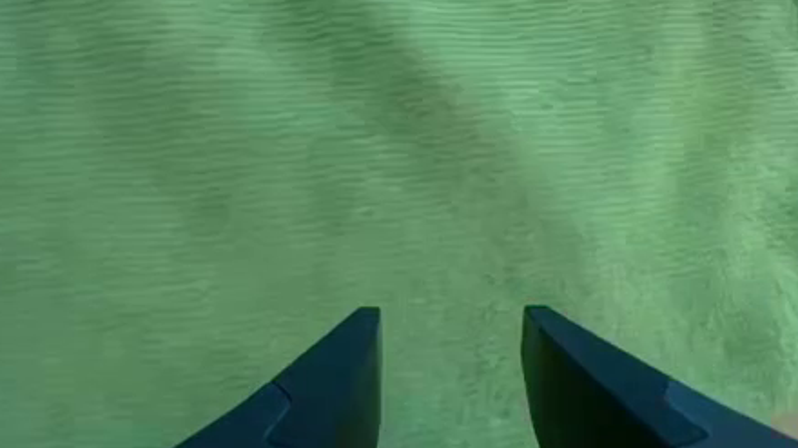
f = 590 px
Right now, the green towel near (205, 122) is 7.7 centimetres from the gripper tips.
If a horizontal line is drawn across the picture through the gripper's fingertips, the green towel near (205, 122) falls above it.
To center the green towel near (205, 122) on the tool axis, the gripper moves 5.6 centimetres to the left and 3.1 centimetres up.
